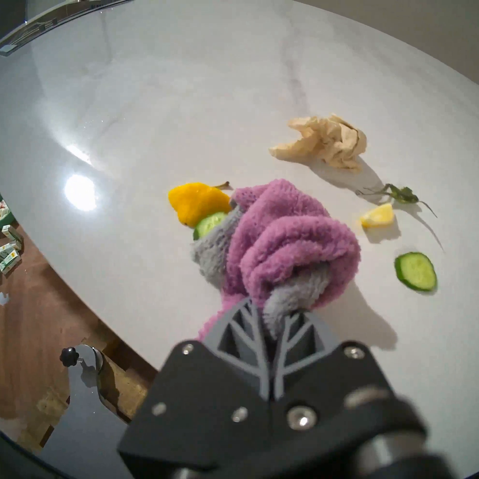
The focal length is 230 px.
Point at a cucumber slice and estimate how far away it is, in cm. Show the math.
Pixel: (210, 225)
Edge pixels: (193, 237), (221, 211)
Apparent size = √((221 - 193)² + (237 - 211)²) = 38 px
Actual size ≈ 2.1 cm
Depth = focal length · actual size / apparent size = 230 · 2.1 / 38 = 12.7 cm
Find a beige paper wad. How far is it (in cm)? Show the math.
Pixel: (324, 142)
Edge pixels: (316, 159), (322, 117)
Apparent size = √((322 - 316)² + (159 - 117)²) = 42 px
Actual size ≈ 3.1 cm
Depth = focal length · actual size / apparent size = 230 · 3.1 / 42 = 17.0 cm
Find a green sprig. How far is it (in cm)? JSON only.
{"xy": [401, 196], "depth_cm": 17.7}
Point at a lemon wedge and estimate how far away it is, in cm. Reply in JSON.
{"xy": [377, 215], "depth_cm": 15.7}
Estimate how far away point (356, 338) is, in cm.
11.8
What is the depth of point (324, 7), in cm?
66.0
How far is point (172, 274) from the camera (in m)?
0.12
